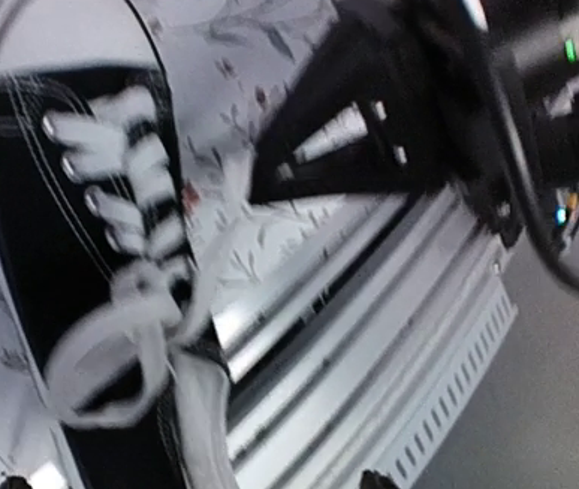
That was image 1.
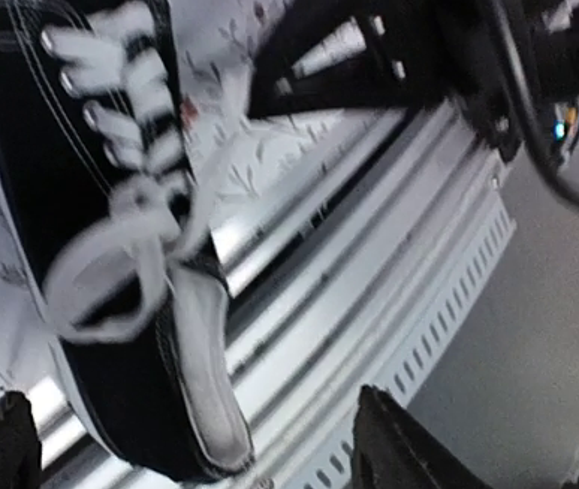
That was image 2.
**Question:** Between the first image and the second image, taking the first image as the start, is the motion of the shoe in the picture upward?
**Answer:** Yes

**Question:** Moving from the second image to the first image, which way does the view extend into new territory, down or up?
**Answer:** Up

